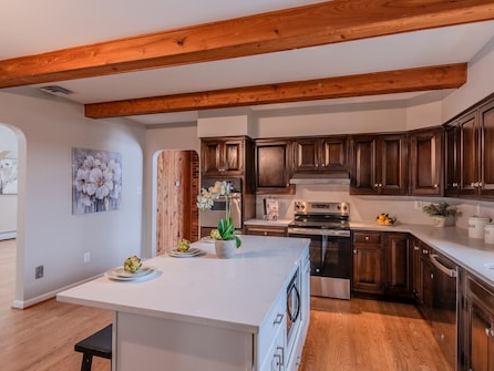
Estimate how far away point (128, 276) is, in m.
1.692
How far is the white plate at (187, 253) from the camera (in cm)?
227.3
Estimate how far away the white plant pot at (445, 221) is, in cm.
380.5
